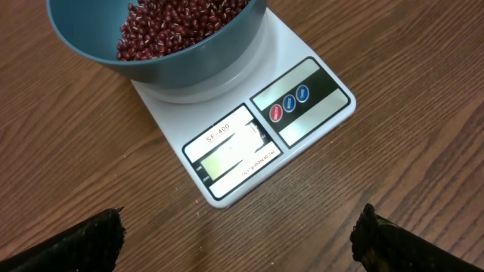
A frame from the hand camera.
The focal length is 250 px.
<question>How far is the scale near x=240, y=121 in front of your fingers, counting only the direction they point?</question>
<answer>The scale near x=240, y=121 is 12.4 centimetres ahead.</answer>
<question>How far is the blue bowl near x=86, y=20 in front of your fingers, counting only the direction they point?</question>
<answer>The blue bowl near x=86, y=20 is 14.9 centimetres ahead.</answer>
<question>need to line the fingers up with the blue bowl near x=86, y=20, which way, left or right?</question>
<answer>The answer is left.</answer>
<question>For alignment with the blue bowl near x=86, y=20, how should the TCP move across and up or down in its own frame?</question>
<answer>Move the gripper 12.7 centimetres left and 7.1 centimetres up.</answer>
